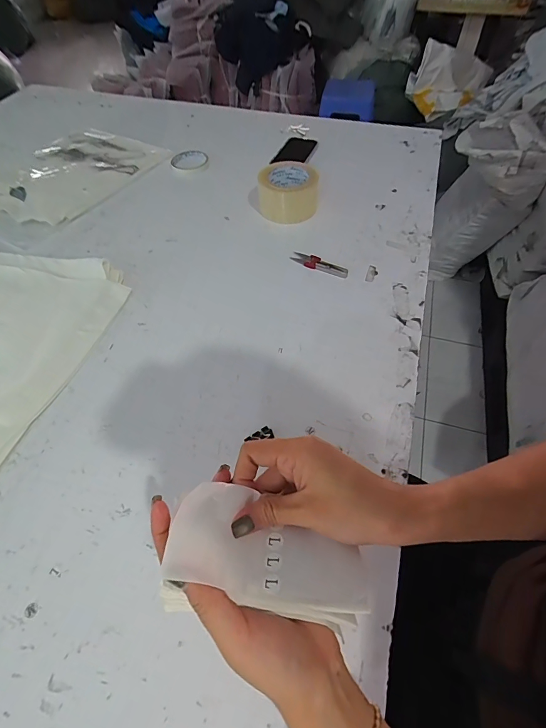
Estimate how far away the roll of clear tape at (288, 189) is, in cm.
69.0
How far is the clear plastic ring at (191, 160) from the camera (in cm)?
81.1
